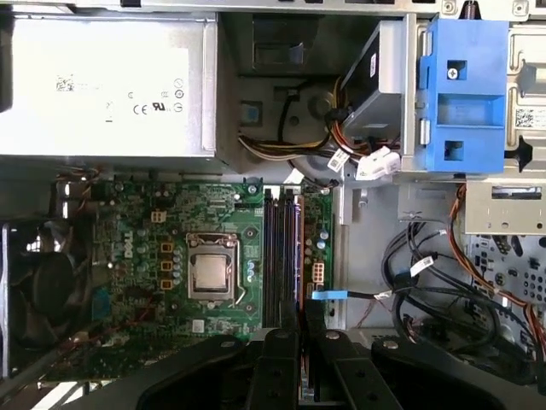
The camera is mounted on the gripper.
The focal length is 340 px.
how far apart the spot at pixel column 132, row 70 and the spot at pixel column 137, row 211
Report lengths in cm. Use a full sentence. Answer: The straight-line distance between the spot at pixel column 132, row 70 and the spot at pixel column 137, row 211 is 17.6 cm.
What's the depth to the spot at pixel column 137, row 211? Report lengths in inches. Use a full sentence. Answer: From the lens, the spot at pixel column 137, row 211 is about 13.2 in away.
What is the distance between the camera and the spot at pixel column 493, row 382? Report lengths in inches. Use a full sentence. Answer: In camera coordinates, the spot at pixel column 493, row 382 has a depth of 3.3 in.
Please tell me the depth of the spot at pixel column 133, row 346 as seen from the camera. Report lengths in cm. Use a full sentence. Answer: Seen from the camera, the spot at pixel column 133, row 346 lies at a depth of 32.0 cm.
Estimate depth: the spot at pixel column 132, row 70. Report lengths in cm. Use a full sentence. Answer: The spot at pixel column 132, row 70 sits 19.0 cm from the camera.
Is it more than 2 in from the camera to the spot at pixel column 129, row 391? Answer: yes
